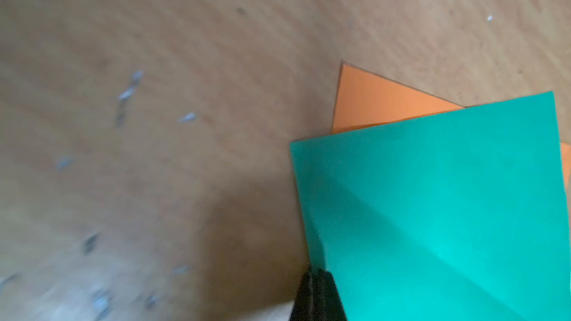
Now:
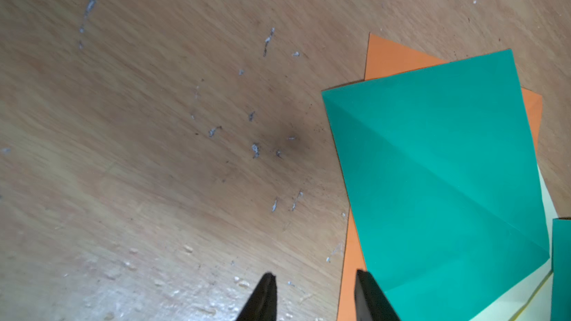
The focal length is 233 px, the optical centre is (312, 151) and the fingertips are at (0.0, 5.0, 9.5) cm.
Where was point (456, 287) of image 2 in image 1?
out of view
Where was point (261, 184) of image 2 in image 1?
out of view
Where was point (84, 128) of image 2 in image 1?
out of view
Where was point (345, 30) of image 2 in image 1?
[285, 70]
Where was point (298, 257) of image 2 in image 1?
out of view
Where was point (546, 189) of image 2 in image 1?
out of view
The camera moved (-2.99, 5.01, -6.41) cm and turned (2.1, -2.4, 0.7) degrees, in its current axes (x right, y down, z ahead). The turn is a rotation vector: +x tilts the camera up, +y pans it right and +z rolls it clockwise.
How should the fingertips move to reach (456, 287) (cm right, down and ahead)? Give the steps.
Match in image 1: out of view, so can't triangulate
Estimated depth ≈ 18.7 cm
Right of the camera ≈ 11.6 cm
Down from the camera ≈ 10.2 cm
From the fingertips = (right, down, depth) − fingertips = (11.6, 10.2, 18.7) − (0.0, 5.0, 9.5) = (11.6, 5.2, 9.2) cm
Between the fingers? no
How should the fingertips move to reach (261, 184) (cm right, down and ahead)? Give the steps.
Match in image 1: out of view, so can't triangulate
Estimated depth ≈ 14.0 cm
Right of the camera = (x − centre x) × depth / focal length = (261 − 312) × 14.0 / 233 = -3.1 cm
Down from the camera = (y − centre y) × depth / focal length = (184 − 151) × 14.0 / 233 = 2.0 cm
From the fingertips = (right, down, depth) − fingertips = (-3.1, 2.0, 14.0) − (0.0, 5.0, 9.5) = (-3.1, -3.0, 4.5) cm
Between the fingers? no
